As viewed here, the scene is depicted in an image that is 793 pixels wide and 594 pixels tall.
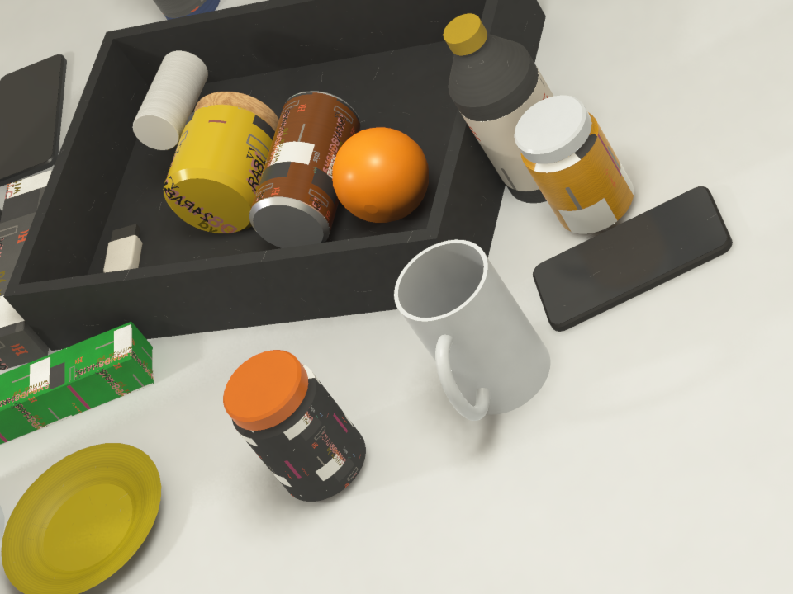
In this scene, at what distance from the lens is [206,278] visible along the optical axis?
1.838 m

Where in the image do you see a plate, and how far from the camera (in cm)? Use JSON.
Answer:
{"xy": [81, 520], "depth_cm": 182.0}

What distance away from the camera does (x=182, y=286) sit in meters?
1.854

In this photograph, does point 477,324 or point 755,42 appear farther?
point 755,42

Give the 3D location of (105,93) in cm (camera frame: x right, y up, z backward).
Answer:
(-25.6, 17.9, -206.2)

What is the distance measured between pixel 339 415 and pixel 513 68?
28.9 cm

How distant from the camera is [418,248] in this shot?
1749 mm

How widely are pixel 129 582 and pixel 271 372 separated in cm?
21.3

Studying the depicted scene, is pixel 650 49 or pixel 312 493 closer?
pixel 312 493

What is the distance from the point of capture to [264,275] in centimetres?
181.9

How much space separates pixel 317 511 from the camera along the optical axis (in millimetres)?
1721

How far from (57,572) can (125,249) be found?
317 mm

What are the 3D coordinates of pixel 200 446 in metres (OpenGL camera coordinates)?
(-0.152, -0.116, -1.818)

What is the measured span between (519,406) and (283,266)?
0.230 metres

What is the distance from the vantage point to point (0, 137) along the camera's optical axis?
2.183 metres

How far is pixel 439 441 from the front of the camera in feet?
5.611

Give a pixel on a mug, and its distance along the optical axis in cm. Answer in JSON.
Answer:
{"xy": [474, 335], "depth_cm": 164.0}

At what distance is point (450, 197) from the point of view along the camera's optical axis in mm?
1762

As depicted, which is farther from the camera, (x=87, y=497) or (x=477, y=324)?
(x=87, y=497)
